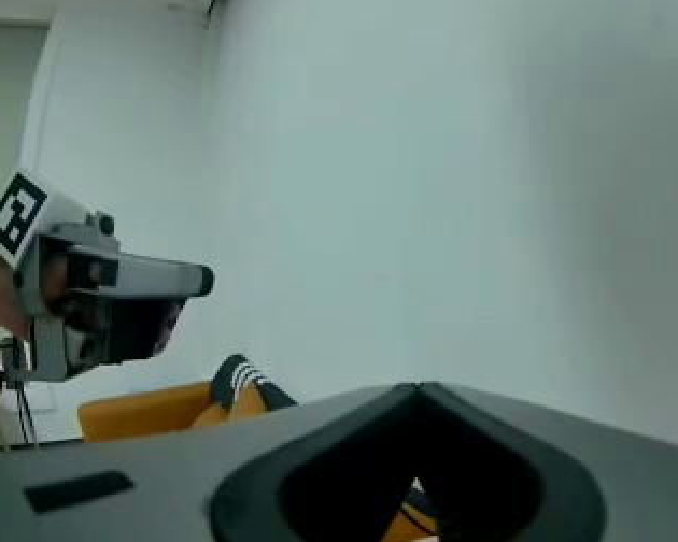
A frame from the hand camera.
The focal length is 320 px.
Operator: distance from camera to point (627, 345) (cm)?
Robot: Estimated at 23.0 cm.
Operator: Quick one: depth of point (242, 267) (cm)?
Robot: Approximately 117.8 cm.
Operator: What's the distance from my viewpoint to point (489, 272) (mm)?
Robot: Maybe 361 mm.
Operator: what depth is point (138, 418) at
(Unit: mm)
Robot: Depth: 1223 mm.
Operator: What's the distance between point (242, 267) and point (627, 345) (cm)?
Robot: Roughly 113.1 cm.
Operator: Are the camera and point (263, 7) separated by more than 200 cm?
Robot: No
